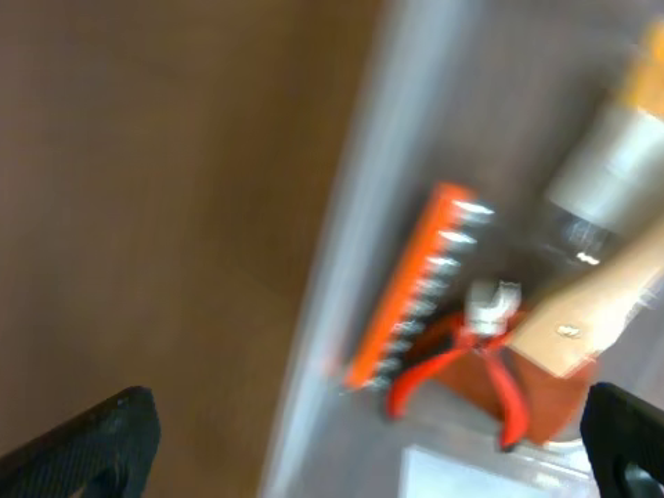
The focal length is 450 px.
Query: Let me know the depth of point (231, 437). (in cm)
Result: 30.0
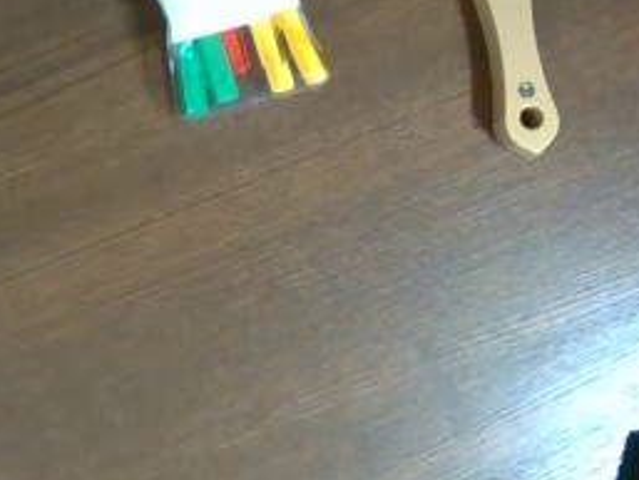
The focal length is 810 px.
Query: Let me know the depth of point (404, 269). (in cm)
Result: 38.8
